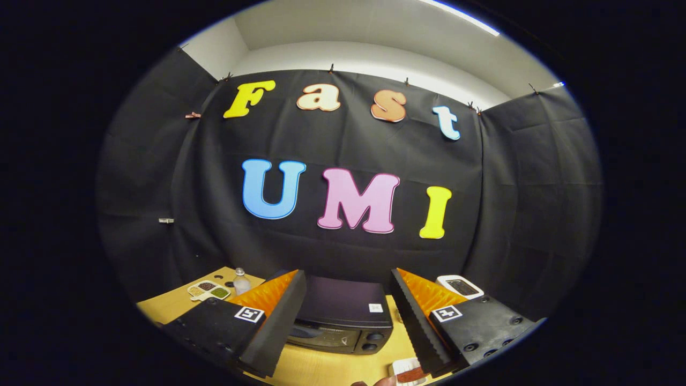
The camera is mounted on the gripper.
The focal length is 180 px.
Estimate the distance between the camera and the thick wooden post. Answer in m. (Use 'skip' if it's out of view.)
skip

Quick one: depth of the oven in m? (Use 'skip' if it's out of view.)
About 0.286 m

